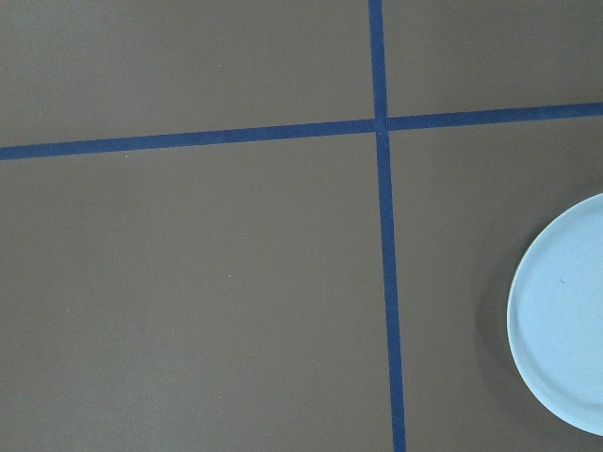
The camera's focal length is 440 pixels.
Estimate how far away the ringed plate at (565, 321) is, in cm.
33.1
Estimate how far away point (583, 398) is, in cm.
33.6
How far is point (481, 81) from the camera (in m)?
0.34
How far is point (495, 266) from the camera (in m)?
0.35
